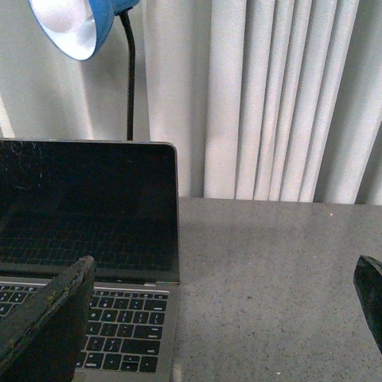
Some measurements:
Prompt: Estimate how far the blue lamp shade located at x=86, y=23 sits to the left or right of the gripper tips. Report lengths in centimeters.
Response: 13.2 cm left.

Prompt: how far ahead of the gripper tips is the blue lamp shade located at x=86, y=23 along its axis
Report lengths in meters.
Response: I'd say 0.333 m.

